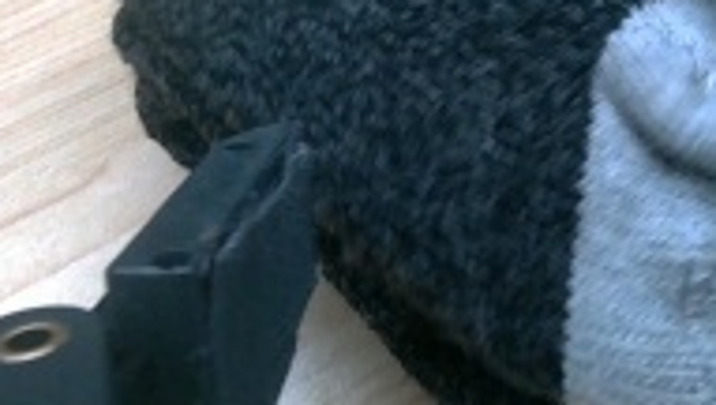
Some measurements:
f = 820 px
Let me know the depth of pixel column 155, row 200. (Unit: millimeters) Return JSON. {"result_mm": 217}
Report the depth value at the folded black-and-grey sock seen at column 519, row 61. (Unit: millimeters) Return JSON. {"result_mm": 137}
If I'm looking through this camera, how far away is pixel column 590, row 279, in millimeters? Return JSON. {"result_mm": 131}
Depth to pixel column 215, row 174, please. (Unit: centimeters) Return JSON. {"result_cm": 9.2}
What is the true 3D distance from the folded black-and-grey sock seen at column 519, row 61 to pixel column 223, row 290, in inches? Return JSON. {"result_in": 3.1}
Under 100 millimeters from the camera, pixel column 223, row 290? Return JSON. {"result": true}
